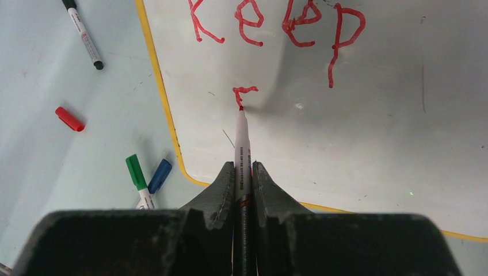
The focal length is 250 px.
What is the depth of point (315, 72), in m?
0.156
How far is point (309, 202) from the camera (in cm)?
23.7
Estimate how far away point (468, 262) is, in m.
0.236
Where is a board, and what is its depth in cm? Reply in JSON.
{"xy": [354, 74], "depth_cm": 15.0}
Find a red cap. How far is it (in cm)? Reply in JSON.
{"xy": [76, 126], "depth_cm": 31.8}
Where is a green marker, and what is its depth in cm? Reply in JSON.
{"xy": [133, 161], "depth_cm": 28.1}
